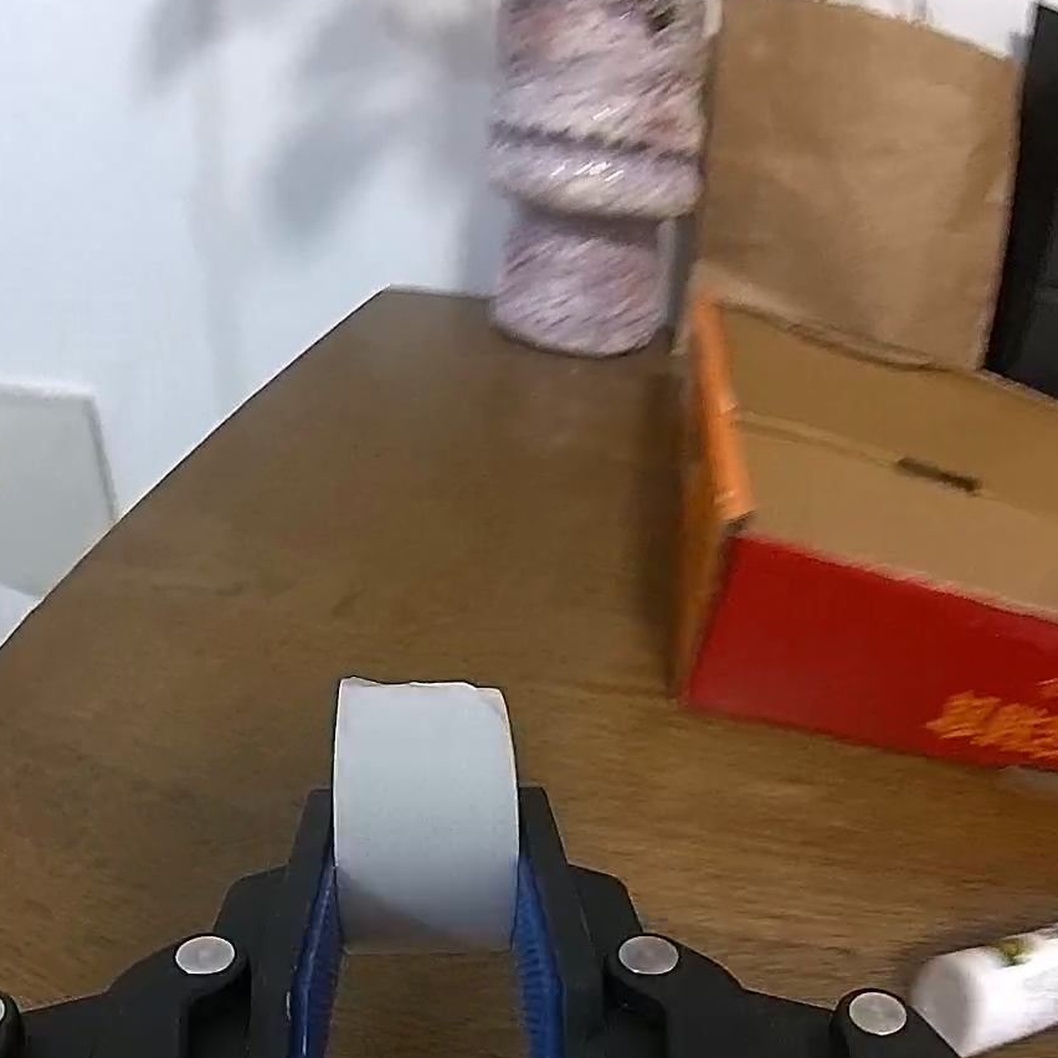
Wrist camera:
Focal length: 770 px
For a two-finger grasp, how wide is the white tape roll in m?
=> 0.025 m
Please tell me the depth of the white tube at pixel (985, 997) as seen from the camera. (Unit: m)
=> 0.126 m
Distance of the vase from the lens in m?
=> 0.336 m
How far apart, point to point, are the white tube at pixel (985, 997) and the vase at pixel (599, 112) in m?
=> 0.414 m
